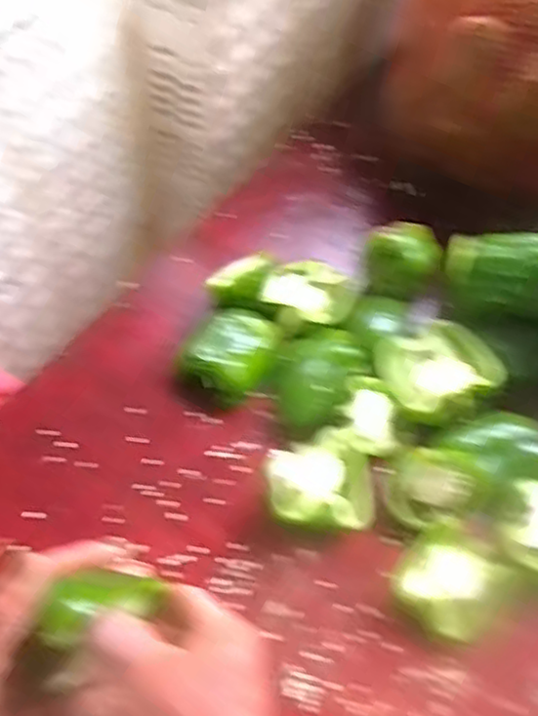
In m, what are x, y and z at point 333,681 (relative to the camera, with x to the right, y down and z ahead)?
(0.045, 0.233, 0.502)

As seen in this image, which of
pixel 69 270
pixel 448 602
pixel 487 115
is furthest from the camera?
pixel 69 270

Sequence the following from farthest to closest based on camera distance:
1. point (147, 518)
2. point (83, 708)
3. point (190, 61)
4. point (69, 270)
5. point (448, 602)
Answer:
point (69, 270) > point (190, 61) > point (147, 518) > point (448, 602) > point (83, 708)

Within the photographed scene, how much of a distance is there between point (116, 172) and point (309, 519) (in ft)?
1.624

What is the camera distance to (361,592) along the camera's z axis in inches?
21.33

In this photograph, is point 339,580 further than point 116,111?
No

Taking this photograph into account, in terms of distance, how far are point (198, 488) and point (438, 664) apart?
22.6 centimetres

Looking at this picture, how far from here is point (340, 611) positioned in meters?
0.532

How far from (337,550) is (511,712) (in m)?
0.161

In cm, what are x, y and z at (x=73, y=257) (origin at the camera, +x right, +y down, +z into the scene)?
(-24.1, -12.4, 84.1)

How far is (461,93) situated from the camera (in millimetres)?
680

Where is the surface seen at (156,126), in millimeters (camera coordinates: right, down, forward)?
(-137, -280, 831)

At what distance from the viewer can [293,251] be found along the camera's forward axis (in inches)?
32.72

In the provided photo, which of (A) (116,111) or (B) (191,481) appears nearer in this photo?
(B) (191,481)

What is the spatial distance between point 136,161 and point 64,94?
0.154 m

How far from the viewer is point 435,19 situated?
2.384 feet

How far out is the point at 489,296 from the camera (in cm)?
62.5

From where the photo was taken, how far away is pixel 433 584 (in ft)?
1.694

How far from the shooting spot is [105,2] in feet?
2.250

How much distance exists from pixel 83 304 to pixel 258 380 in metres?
0.373

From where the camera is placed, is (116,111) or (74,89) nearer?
(74,89)

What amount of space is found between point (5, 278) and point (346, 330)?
1.273 feet

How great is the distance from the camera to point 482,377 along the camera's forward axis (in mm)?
593
